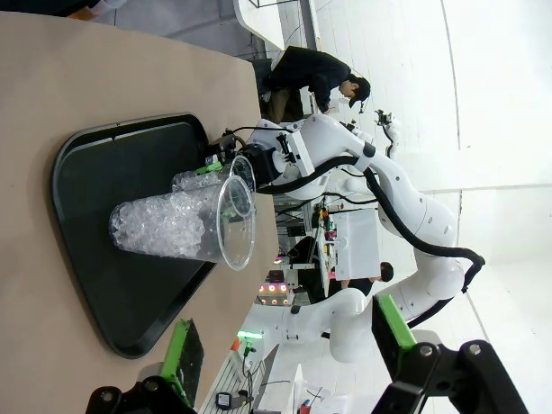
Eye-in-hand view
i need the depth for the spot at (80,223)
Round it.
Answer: 29 cm
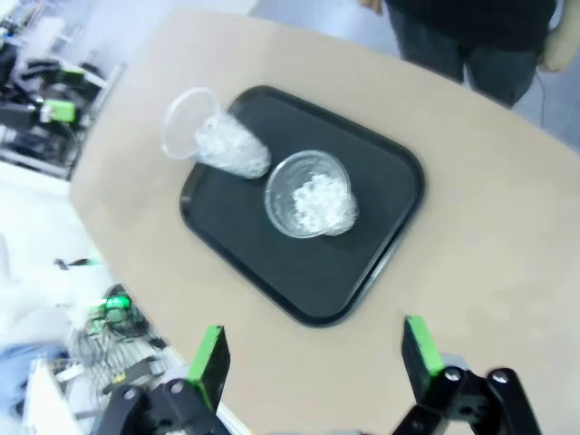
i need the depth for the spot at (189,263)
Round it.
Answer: 57 cm
